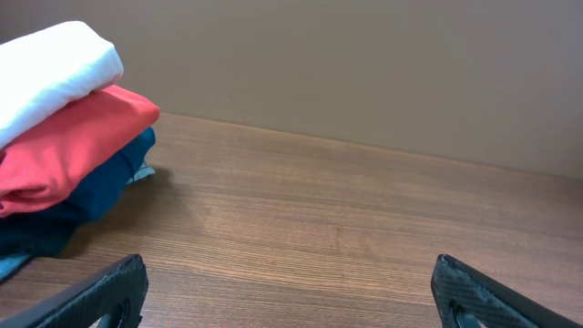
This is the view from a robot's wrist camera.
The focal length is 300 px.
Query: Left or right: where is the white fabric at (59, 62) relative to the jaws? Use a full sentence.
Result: Horizontally, the white fabric at (59, 62) is offset from the gripper to the left.
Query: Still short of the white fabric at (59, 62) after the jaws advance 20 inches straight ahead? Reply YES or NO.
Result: NO
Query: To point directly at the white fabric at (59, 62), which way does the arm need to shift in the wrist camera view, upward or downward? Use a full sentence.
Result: The gripper, to aim squarely at the white fabric at (59, 62), must move in the image up.
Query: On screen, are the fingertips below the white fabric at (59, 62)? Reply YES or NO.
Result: YES.
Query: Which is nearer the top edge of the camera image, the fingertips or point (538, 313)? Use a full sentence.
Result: The fingertips are closer to the top edge than point (538, 313).
